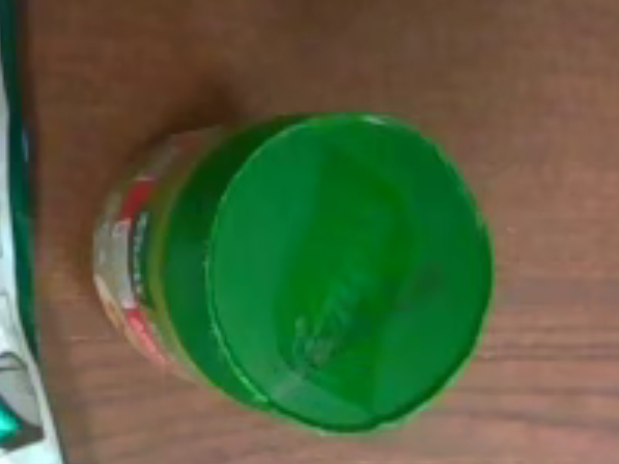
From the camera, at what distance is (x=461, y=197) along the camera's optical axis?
22.5 cm

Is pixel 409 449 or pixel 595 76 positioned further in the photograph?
pixel 595 76

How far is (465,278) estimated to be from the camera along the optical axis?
22.6 centimetres

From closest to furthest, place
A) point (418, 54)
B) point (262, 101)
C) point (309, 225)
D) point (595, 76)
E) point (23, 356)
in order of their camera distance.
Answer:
1. point (309, 225)
2. point (23, 356)
3. point (262, 101)
4. point (418, 54)
5. point (595, 76)

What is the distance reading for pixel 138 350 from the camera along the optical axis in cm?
28.1

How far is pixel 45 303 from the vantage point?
0.882 feet

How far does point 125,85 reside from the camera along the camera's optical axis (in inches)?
10.93

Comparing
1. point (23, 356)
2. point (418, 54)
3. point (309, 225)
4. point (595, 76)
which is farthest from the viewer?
point (595, 76)

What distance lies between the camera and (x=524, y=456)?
33.9 cm

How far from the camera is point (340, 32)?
12.14 inches

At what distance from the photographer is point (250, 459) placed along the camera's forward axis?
0.976 ft

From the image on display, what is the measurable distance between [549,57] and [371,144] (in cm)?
14.7

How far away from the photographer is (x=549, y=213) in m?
0.343

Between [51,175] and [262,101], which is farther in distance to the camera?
[262,101]

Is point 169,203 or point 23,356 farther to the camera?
point 23,356

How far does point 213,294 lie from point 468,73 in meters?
0.158

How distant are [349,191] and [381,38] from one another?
0.373ft

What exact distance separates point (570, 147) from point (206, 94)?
0.124m

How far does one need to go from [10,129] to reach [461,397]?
0.528 ft

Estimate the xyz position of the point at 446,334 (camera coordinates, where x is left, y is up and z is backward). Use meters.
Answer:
(-0.027, -0.021, -0.224)

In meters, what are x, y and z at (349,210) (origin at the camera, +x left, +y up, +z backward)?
(-0.007, 0.005, -0.214)

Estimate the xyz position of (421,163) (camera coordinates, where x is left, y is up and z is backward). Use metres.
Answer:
(-0.022, 0.015, -0.221)

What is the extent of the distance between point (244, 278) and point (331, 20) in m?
0.128
